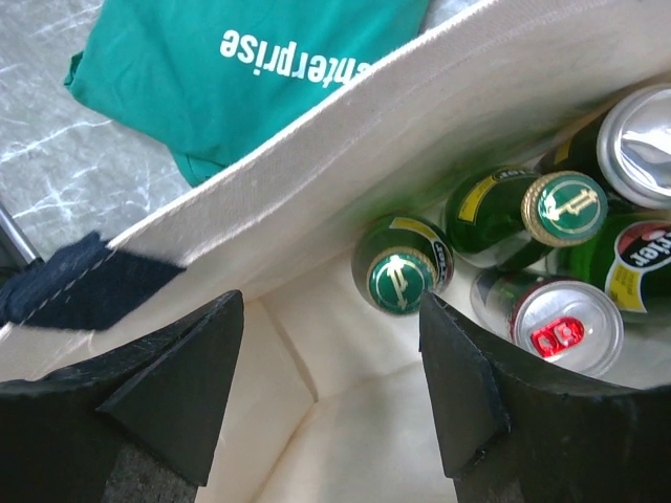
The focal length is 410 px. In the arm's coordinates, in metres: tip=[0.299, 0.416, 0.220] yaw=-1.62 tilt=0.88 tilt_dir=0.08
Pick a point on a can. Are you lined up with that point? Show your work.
Can: at (562, 320)
Going straight down, the gripper lands at: (376, 269)
Error right in the picture ≈ 0.104 m
Error up in the picture ≈ -0.018 m
Picture right, in the arm's axes = (cos(yaw), sin(yaw)) = (cos(-1.62), sin(-1.62)) = (-0.049, -0.999)
Picture up, in the arm's axes = (-sin(yaw), cos(yaw)) = (0.999, -0.049)
Move = error right × picture right + error up × picture up = 0.104 × (-0.049, -0.999) + (-0.018) × (0.999, -0.049) = (-0.023, -0.103) m
Goal = tip + move = (0.299, 0.416) + (-0.023, -0.103) = (0.276, 0.313) m
Distance to move = √((-0.023)² + (-0.103)²) = 0.106 m
Lined up (within 0.02 m)? 0.106 ≥ 0.02, so no
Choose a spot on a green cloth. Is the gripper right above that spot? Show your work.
Green cloth: at (206, 75)
Going straight down, the gripper lands at: (376, 269)
Error right in the picture ≈ -0.127 m
Error up in the picture ≈ 0.151 m
Picture right, in the arm's axes = (cos(yaw), sin(yaw)) = (cos(-1.62), sin(-1.62)) = (-0.049, -0.999)
Picture up, in the arm's axes = (-sin(yaw), cos(yaw)) = (0.999, -0.049)
Move = error right × picture right + error up × picture up = -0.127 × (-0.049, -0.999) + 0.151 × (0.999, -0.049) = (0.157, 0.119) m
Goal = tip + move = (0.299, 0.416) + (0.157, 0.119) = (0.456, 0.535) m
Distance to move = √(0.157² + 0.119²) = 0.197 m
Lined up (within 0.02 m)? 0.197 ≥ 0.02, so no
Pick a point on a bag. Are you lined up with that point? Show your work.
Bag: at (329, 421)
Going straight down, the gripper lands at: (376, 269)
Error right in the picture ≈ -0.030 m
Error up in the picture ≈ -0.111 m
Picture right, in the arm's axes = (cos(yaw), sin(yaw)) = (cos(-1.62), sin(-1.62)) = (-0.049, -0.999)
Picture up, in the arm's axes = (-sin(yaw), cos(yaw)) = (0.999, -0.049)
Move = error right × picture right + error up × picture up = -0.030 × (-0.049, -0.999) + (-0.111) × (0.999, -0.049) = (-0.109, 0.035) m
Goal = tip + move = (0.299, 0.416) + (-0.109, 0.035) = (0.190, 0.451) m
Distance to move = √((-0.109)² + 0.035²) = 0.114 m
Lined up (within 0.02 m)? 0.114 ≥ 0.02, so no
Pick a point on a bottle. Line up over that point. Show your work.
Bottle: at (506, 217)
Going straight down, the gripper lands at: (376, 269)
Error right in the picture ≈ 0.075 m
Error up in the picture ≈ 0.034 m
Picture right, in the arm's axes = (cos(yaw), sin(yaw)) = (cos(-1.62), sin(-1.62)) = (-0.049, -0.999)
Picture up, in the arm's axes = (-sin(yaw), cos(yaw)) = (0.999, -0.049)
Move = error right × picture right + error up × picture up = 0.075 × (-0.049, -0.999) + 0.034 × (0.999, -0.049) = (0.030, -0.077) m
Goal = tip + move = (0.299, 0.416) + (0.030, -0.077) = (0.329, 0.339) m
Distance to move = √(0.030² + (-0.077)²) = 0.083 m
Lined up before the move (within 0.02 m)? 0.083 ≥ 0.02, so no
